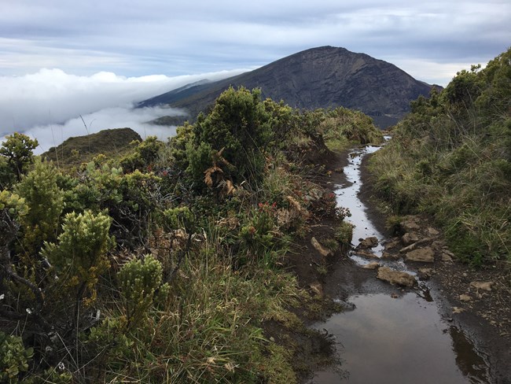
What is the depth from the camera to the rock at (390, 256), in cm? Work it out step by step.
Edge pixels: (381, 255), (399, 258)
True size across the view: about 32.5 cm
Size in pixels = sqrt((399 - 381)^2 + (258 - 255)^2) = 18 px
Focal length: about 370 px
Distance = focal length * true size / size in pixels = 370 * 32.5 / 18 = 668.1 cm
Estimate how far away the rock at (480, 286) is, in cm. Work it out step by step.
Edge pixels: (469, 284), (492, 284)
True size across the view: about 33.4 cm
Size in pixels = 492 - 469 = 23 px
Distance = focal length * true size / size in pixels = 370 * 33.4 / 23 = 537.3 cm
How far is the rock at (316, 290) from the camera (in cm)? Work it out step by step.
Edge pixels: (318, 282), (318, 296)
True size across the view: about 20.8 cm
Size in pixels = 296 - 282 = 14 px
Distance = focal length * true size / size in pixels = 370 * 20.8 / 14 = 549.7 cm
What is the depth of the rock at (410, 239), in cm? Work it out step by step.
Edge pixels: (401, 241), (417, 235)
True size across the view: about 33.0 cm
Size in pixels = sqrt((417 - 401)^2 + (241 - 235)^2) = 17 px
Distance = focal length * true size / size in pixels = 370 * 33.0 / 17 = 718.2 cm
